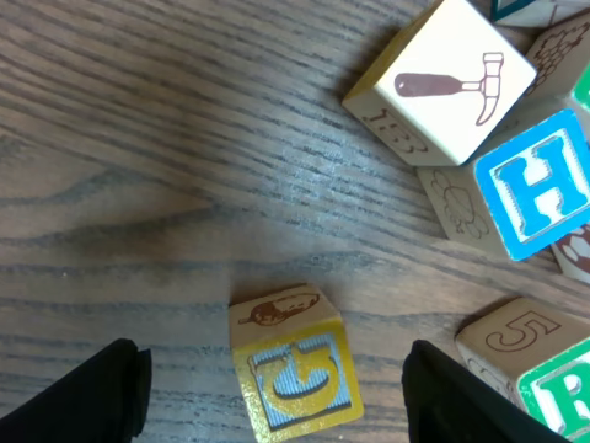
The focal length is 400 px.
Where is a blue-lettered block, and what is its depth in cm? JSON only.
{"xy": [525, 192], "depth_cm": 10.2}
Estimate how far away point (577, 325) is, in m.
0.12
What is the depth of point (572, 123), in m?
0.10
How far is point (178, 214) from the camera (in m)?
0.12
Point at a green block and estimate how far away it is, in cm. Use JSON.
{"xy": [577, 393], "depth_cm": 11.1}
